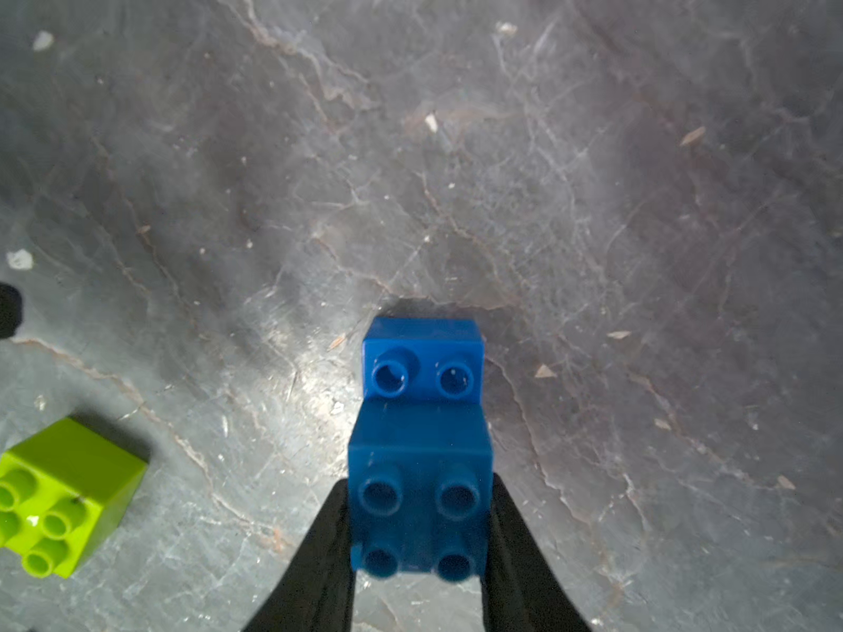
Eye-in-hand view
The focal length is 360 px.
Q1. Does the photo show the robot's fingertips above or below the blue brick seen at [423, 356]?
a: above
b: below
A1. b: below

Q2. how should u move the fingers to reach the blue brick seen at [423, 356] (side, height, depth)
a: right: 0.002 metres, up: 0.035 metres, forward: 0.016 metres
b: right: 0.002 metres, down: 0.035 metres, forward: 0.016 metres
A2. a: right: 0.002 metres, up: 0.035 metres, forward: 0.016 metres

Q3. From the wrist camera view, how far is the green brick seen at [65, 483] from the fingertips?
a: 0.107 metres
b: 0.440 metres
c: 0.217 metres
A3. a: 0.107 metres

